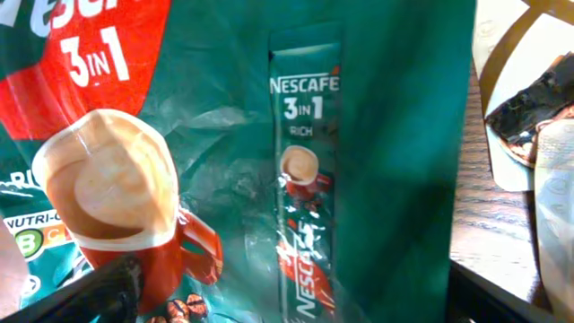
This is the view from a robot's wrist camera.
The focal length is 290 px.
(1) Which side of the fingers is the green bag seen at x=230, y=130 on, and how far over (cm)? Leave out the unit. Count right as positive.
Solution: -1.3
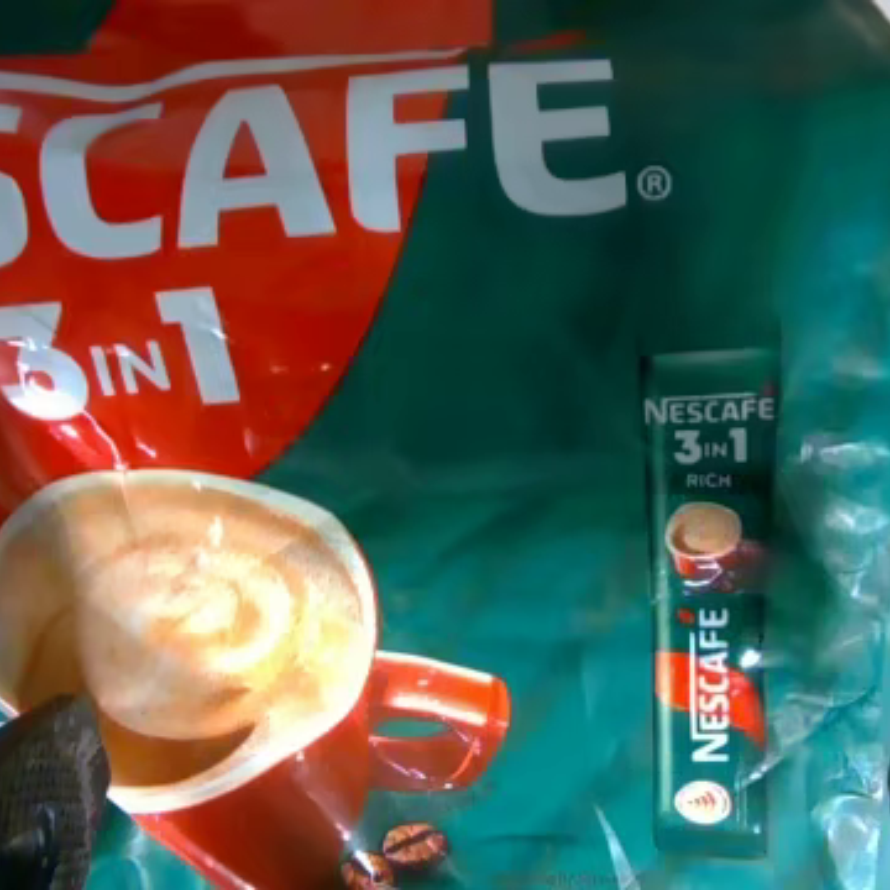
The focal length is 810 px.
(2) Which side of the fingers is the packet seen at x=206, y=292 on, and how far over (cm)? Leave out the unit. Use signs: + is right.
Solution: -3.5
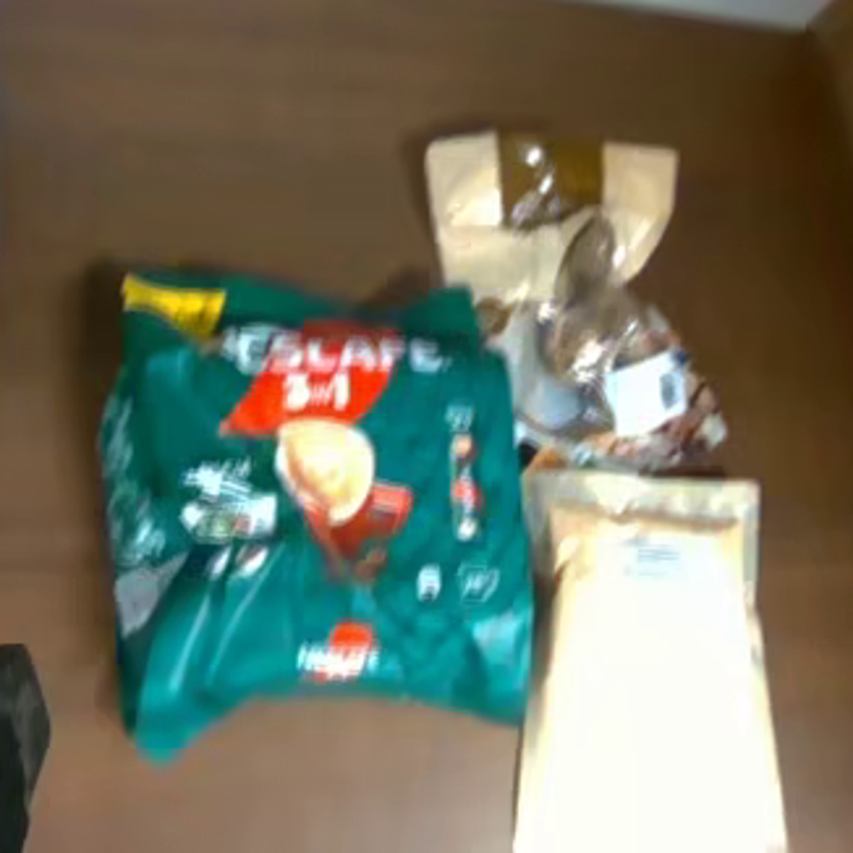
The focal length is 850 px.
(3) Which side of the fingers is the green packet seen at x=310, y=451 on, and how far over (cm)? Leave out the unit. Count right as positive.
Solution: -7.6
